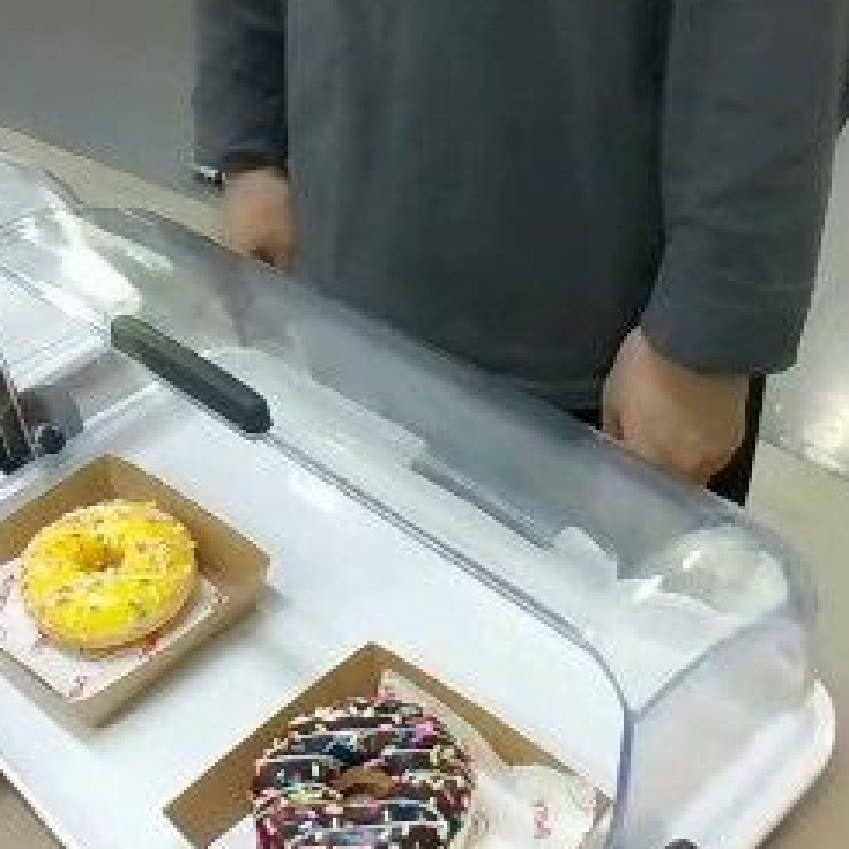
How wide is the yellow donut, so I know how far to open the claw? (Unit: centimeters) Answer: 8.9 centimetres.
